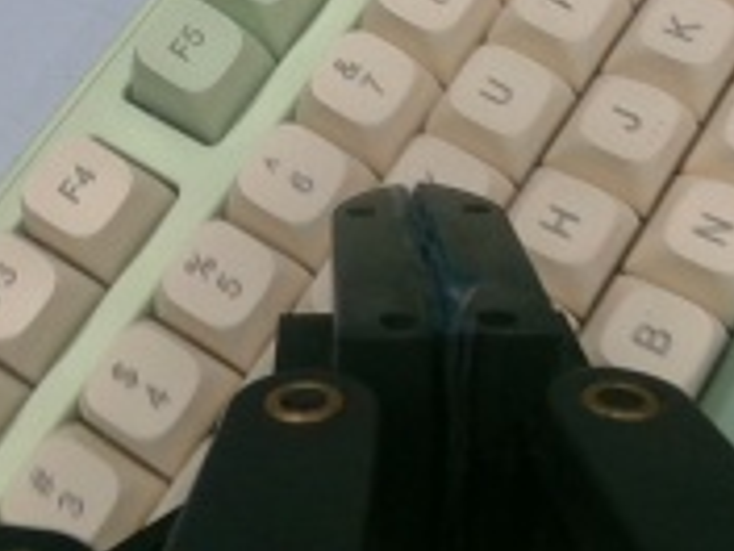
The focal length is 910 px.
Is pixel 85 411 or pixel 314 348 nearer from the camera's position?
pixel 314 348

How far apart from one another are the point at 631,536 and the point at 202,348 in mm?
82

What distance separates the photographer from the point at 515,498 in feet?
0.282

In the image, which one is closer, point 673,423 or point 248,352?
point 673,423

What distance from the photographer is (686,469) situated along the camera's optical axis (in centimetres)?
6.9

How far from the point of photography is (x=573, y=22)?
14.3 cm

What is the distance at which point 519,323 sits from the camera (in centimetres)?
8.6

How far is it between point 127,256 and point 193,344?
0.063 ft

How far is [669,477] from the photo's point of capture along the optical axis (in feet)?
0.223

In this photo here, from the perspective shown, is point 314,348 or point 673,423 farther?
point 314,348

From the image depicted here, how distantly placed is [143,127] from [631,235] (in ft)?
0.261

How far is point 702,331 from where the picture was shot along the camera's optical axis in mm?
122

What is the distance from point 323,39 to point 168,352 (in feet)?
0.192

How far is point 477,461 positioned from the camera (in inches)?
3.36

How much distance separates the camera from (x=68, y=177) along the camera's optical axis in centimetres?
13.7

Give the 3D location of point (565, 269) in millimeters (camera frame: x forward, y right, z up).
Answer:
(128, 28, 1)

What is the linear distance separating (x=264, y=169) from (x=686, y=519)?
89 mm

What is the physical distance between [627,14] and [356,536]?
113mm

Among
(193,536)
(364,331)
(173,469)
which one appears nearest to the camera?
(193,536)

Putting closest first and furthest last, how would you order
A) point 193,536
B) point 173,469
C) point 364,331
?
1. point 193,536
2. point 364,331
3. point 173,469

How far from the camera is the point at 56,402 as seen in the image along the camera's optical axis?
131 millimetres

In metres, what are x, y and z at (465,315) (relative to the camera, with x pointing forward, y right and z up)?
(0.086, 0.009, -0.004)

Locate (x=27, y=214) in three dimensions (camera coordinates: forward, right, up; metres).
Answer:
(0.136, -0.051, 0.009)
